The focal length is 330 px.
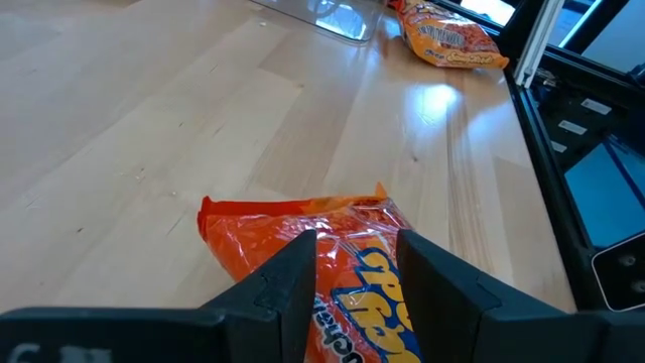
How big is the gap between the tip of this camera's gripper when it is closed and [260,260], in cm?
5.0

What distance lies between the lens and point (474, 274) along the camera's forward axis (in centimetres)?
7.2

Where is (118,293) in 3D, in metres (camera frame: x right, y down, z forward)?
(-0.096, 0.050, 0.149)

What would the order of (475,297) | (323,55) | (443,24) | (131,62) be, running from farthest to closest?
(443,24) → (323,55) → (131,62) → (475,297)

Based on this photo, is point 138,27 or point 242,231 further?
point 138,27

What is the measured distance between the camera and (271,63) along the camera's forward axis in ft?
1.043

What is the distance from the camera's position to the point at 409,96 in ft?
1.149

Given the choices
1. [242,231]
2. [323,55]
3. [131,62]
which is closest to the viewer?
[242,231]

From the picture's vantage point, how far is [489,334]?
5.5 cm

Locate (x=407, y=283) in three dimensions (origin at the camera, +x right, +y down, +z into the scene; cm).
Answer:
(2.4, 2.8, 9.3)

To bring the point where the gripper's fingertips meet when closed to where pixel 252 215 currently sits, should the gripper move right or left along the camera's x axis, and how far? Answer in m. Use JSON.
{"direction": "left", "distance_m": 0.043}

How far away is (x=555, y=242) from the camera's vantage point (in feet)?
0.853

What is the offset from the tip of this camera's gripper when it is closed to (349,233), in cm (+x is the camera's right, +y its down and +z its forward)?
(0.2, 0.5, 5.0)

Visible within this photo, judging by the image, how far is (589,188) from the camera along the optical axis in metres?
2.081

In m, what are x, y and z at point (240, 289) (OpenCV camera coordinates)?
(-0.017, 0.021, 0.065)

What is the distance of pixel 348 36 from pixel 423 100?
0.425 ft

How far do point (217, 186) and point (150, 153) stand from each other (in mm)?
48

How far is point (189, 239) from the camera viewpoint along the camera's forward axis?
17.7 centimetres

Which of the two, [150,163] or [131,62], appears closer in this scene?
[150,163]

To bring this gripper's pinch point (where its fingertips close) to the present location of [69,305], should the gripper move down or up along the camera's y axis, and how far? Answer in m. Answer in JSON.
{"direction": "down", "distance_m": 0.034}

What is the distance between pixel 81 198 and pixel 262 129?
12.3 centimetres

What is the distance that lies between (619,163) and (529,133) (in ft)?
9.383

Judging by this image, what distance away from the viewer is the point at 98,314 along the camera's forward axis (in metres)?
0.035

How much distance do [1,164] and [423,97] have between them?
347 millimetres

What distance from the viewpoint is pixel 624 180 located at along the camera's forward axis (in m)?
2.278

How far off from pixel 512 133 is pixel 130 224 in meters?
0.371

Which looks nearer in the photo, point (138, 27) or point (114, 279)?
point (114, 279)
